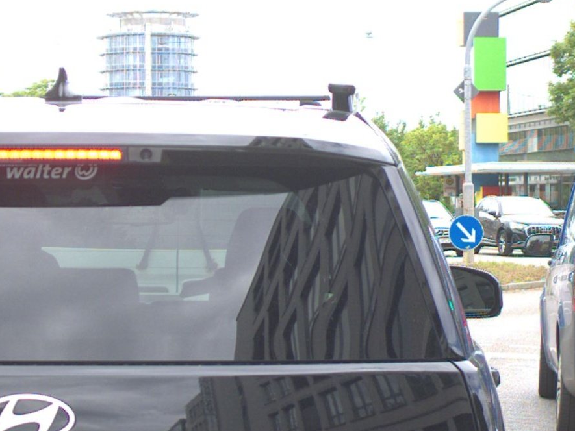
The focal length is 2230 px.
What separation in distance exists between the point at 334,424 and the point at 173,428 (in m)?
0.28

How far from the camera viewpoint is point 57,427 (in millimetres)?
3797

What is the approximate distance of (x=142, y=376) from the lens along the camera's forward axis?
12.2 ft

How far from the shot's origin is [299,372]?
3802 mm

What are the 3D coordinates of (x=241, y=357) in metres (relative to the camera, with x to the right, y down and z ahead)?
(-0.08, 0.25, 3.96)

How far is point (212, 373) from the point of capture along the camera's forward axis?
3785 millimetres

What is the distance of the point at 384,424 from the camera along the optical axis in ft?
12.5

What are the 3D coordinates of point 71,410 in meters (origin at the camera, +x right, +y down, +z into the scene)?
(-0.36, 0.33, 3.73)

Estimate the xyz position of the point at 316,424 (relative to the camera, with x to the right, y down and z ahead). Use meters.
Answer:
(0.05, 0.35, 3.78)

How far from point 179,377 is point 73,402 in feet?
0.61

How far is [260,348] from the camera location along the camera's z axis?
12.7ft

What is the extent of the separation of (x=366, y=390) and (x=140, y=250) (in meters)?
0.46

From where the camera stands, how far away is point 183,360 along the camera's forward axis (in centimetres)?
385

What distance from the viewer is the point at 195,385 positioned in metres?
3.71

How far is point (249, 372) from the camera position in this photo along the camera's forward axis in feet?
12.2

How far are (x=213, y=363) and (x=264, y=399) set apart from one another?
11 centimetres

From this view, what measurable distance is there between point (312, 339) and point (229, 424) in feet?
0.83

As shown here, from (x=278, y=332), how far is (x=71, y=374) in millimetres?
383
